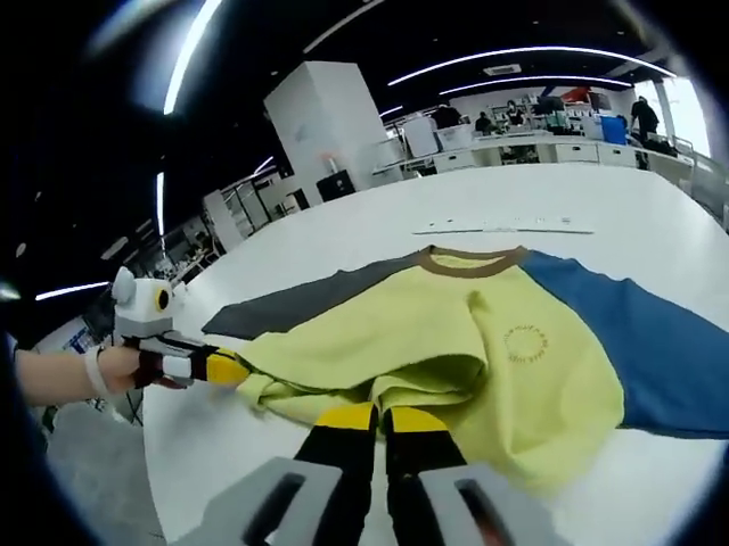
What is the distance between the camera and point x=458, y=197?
About 49.7 cm from the camera.
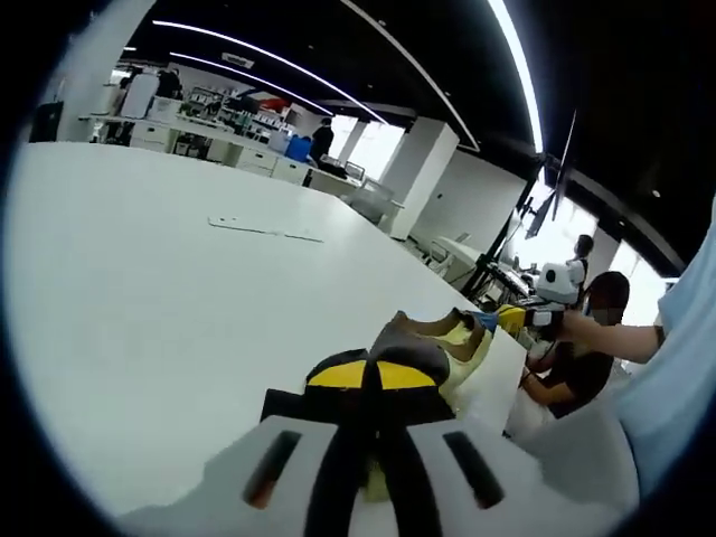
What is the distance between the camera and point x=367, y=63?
About 287.3 cm from the camera.
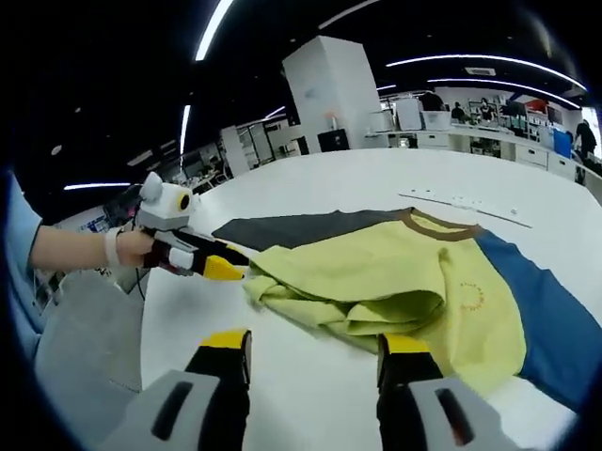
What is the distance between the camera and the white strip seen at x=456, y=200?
About 30.2 cm from the camera.
